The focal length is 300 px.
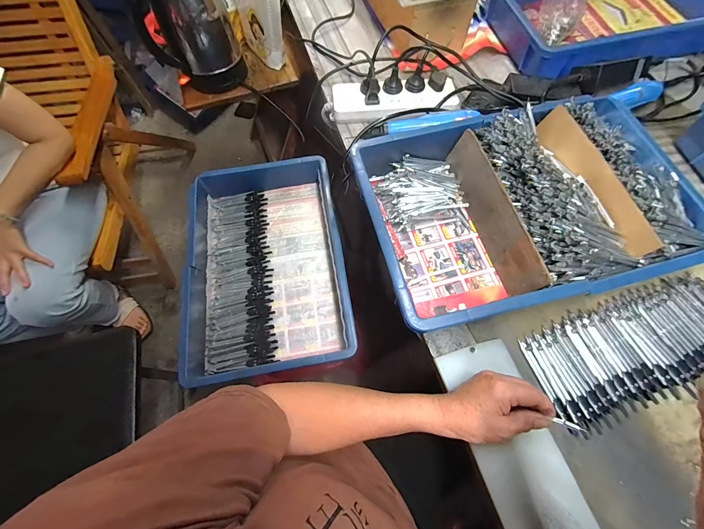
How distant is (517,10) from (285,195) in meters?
0.589

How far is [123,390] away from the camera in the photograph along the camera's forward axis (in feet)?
1.573

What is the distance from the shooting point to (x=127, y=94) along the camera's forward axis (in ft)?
4.381

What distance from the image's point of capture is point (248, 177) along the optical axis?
66.2 centimetres

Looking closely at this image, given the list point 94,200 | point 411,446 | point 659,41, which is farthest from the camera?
point 94,200

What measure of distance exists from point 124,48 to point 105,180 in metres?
0.779

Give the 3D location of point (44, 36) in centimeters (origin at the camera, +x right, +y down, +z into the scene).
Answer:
(-86.9, -64.3, 83.9)

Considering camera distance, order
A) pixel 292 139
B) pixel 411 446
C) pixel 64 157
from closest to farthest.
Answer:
pixel 411 446 < pixel 64 157 < pixel 292 139

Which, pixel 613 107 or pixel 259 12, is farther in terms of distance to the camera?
pixel 259 12

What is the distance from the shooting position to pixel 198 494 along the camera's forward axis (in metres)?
0.179

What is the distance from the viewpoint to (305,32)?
650 mm

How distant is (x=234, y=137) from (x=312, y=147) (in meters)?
0.634

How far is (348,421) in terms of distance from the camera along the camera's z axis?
12.52 inches

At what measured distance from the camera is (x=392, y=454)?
45.3cm

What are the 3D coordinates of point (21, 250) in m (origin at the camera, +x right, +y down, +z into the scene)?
(-0.690, -0.029, 0.619)

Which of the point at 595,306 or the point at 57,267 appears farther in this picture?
the point at 57,267

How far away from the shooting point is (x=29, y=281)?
24.49 inches

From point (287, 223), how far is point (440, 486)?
54.7 centimetres

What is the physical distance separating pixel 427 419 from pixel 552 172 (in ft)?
1.119

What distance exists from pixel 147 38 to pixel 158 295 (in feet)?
2.576

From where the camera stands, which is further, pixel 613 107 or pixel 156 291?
pixel 156 291

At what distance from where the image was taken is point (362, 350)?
34.31 inches

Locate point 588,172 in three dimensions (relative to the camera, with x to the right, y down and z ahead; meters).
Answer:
(0.340, -0.131, 0.426)
